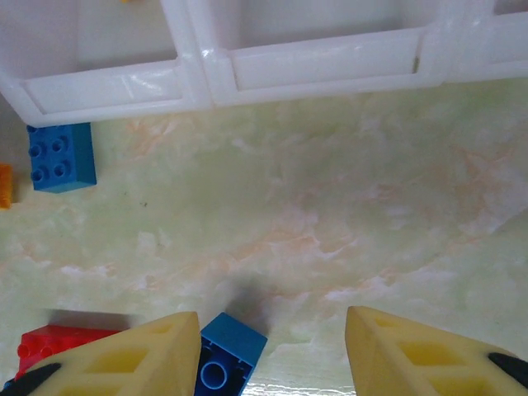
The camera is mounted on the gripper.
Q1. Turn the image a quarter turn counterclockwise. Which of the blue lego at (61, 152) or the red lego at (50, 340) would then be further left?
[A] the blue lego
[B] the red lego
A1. A

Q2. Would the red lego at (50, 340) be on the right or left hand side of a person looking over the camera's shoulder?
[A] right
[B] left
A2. B

